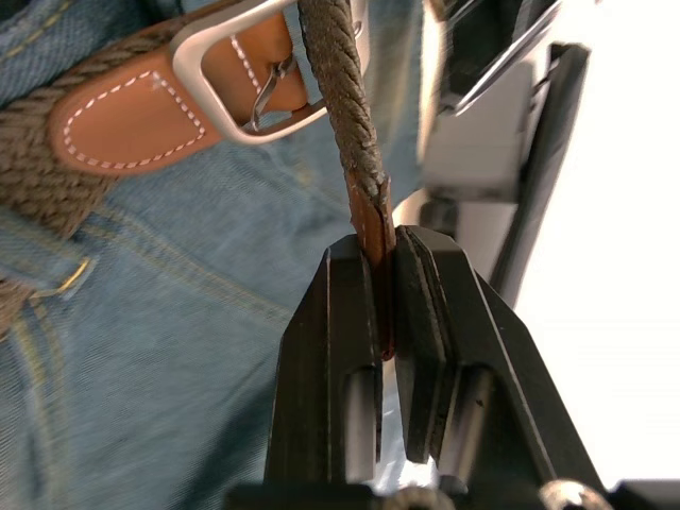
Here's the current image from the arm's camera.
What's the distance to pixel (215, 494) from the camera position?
The camera is 23.2 centimeters from pixel (215, 494).
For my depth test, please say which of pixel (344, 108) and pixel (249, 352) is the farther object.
Pixel (249, 352), by depth.
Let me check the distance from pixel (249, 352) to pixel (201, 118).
approx 16.6 centimeters
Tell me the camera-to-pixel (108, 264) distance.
Roughly 15.5 centimeters from the viewpoint.
